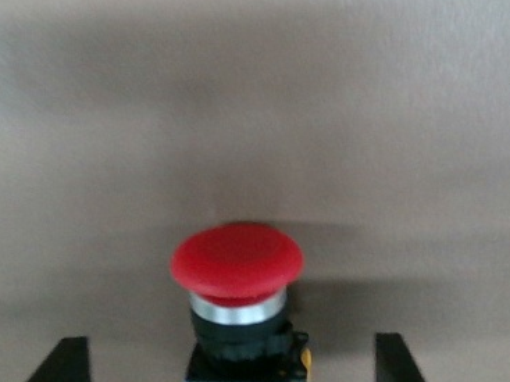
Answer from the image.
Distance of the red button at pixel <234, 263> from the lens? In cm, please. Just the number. 15.2
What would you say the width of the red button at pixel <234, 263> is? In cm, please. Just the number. 3.8
